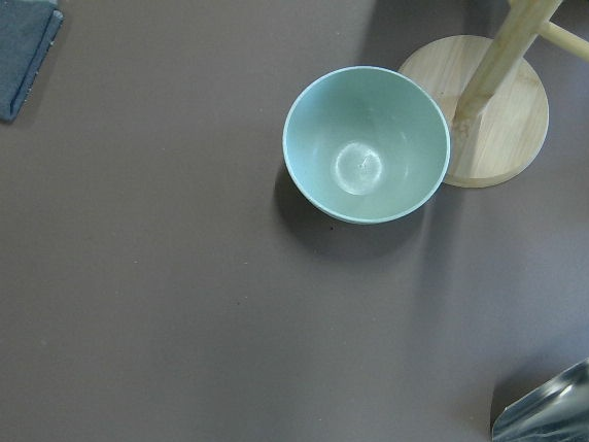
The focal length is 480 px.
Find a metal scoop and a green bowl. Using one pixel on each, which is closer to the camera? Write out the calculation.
Metal scoop: pixel (584, 432), depth ≈ 37.1 cm
Green bowl: pixel (367, 141), depth ≈ 42.9 cm
Compare the depths: 37.1 < 42.9
Closer: metal scoop
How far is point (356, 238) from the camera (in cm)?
42.2
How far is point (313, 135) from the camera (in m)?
0.412
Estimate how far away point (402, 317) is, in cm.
40.8
